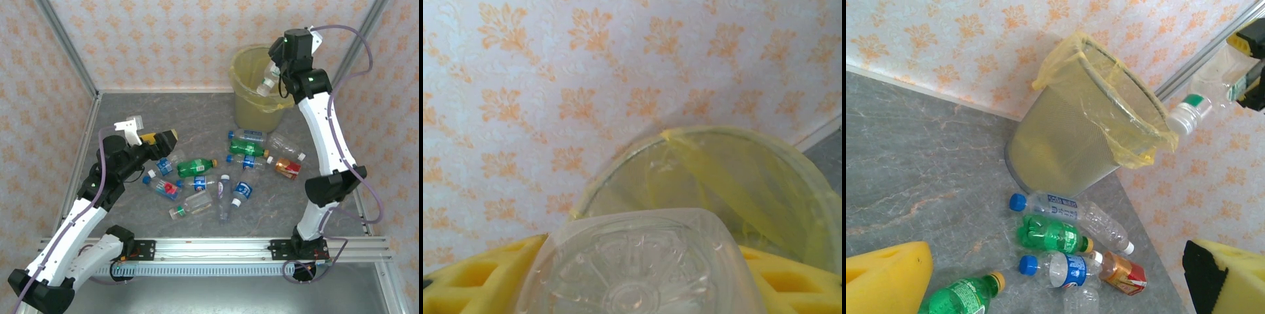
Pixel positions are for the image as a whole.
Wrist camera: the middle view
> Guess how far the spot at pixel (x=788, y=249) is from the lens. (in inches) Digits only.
16.2
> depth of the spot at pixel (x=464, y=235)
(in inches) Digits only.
17.6
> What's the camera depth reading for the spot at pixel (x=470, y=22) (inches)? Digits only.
10.8
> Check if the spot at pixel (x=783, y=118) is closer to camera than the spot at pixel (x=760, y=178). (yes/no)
no
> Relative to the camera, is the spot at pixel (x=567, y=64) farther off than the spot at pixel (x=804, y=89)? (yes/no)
no
